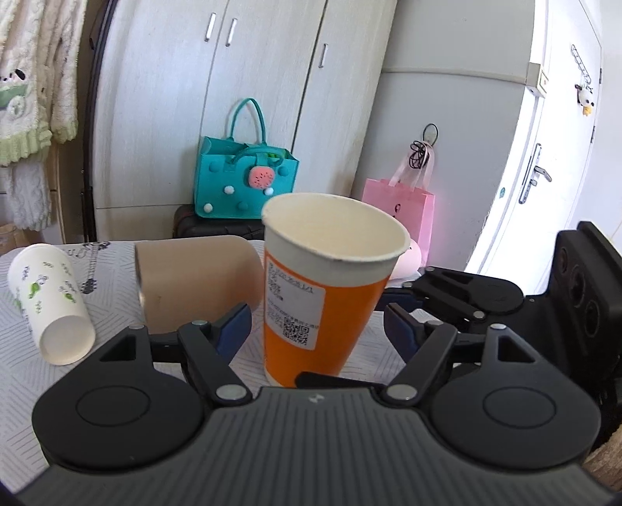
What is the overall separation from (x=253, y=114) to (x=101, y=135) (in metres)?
0.502

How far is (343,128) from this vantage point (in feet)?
3.677

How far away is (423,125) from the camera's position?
956 mm

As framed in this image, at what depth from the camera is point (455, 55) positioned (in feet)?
2.583

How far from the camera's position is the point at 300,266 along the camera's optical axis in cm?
13.2

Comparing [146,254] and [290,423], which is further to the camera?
[146,254]

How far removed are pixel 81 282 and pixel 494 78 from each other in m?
1.073

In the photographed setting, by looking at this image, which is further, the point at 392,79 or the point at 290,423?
the point at 392,79

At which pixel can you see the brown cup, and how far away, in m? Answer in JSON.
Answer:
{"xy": [194, 280], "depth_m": 0.199}

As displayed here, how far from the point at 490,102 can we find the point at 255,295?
2.927 feet

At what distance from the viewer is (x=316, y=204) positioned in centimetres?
17.4

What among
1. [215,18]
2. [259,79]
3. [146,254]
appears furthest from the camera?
[259,79]

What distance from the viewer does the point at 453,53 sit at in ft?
2.592

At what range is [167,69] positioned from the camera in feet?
2.204

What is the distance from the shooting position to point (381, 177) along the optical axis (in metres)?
1.162

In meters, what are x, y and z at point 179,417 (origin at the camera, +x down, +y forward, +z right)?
(0.037, 0.048, -0.028)

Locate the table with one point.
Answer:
(23,350)

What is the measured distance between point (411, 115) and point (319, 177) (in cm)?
45.2

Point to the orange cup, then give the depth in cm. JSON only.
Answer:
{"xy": [326, 296], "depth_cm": 13.6}

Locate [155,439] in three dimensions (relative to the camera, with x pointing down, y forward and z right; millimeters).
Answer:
(38, 40, -31)
